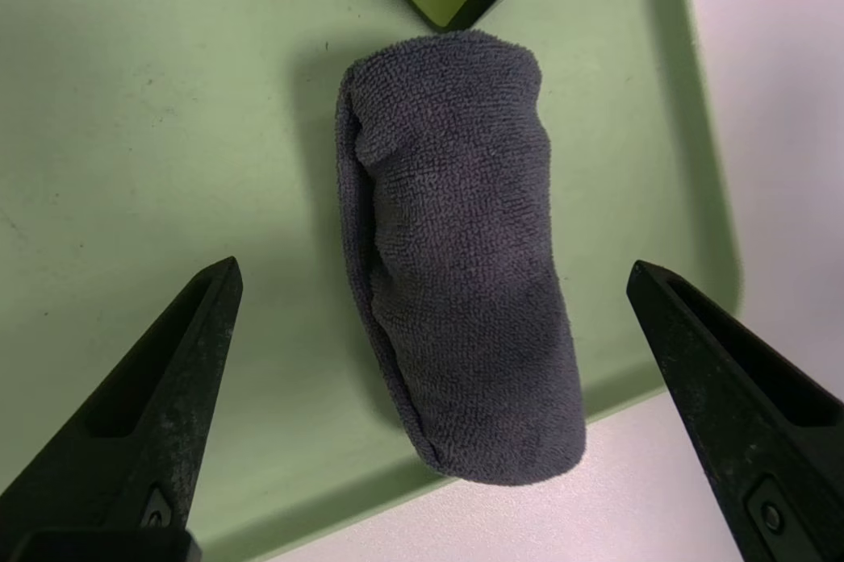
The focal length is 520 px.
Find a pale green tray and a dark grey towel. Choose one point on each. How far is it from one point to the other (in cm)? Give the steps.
Pale green tray: pixel (108, 154), depth ≈ 15.1 cm
Dark grey towel: pixel (441, 138), depth ≈ 11.9 cm
Difference across the image ≈ 9.4 cm
Depth difference = 15.1 - 11.9 = 3.2 cm
Distance = √(difference across the image² + depth difference²) = √(9.4² + 3.2²) = 9.9 cm
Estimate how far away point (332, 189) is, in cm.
16.5
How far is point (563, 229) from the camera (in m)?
0.18
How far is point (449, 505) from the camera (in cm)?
19.0
